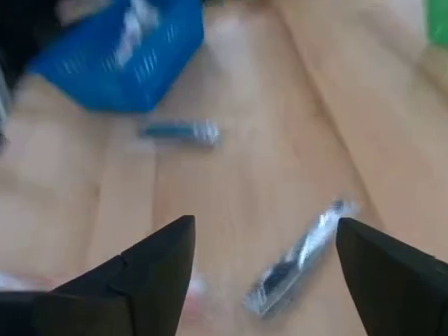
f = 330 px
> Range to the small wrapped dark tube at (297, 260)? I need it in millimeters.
about 172 mm
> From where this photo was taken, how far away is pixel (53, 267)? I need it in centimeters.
about 22.3 cm
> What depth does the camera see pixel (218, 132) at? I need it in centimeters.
about 25.8 cm
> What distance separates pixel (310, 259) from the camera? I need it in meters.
about 0.170 m
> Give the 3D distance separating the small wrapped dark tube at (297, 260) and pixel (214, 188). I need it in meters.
about 0.077 m
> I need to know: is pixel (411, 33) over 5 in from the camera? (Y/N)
Y
